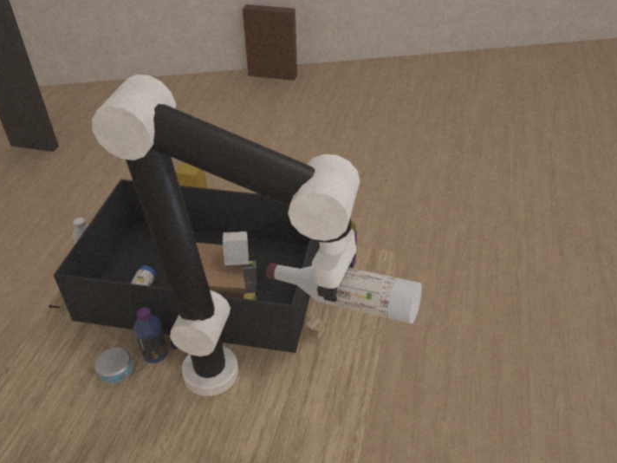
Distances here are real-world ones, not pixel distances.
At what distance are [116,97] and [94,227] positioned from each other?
766mm

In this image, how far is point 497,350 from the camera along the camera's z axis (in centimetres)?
267.1

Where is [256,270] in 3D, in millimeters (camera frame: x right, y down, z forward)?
(-146, 109, 1731)

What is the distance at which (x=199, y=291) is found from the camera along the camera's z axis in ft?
4.094

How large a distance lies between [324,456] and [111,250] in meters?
0.870

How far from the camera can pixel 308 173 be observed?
0.992m

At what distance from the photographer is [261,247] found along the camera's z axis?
1.802 m

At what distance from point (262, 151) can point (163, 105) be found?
7.04 inches

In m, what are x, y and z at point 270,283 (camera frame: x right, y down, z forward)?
(-0.105, 0.143, 1.692)

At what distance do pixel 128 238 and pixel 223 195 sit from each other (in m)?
0.337

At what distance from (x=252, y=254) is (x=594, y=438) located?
157.0cm

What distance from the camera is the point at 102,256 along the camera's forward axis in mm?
1716

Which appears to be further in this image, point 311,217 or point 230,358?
point 230,358

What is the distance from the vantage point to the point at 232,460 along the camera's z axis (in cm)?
130.1

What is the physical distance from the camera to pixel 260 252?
178.5cm

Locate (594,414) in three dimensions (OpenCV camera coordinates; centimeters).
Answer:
(113.8, 72.7, 242.9)

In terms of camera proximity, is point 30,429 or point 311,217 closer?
point 311,217

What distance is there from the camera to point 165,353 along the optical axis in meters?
1.506

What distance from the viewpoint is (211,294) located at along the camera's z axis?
4.417 feet

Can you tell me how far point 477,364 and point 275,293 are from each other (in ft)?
4.324
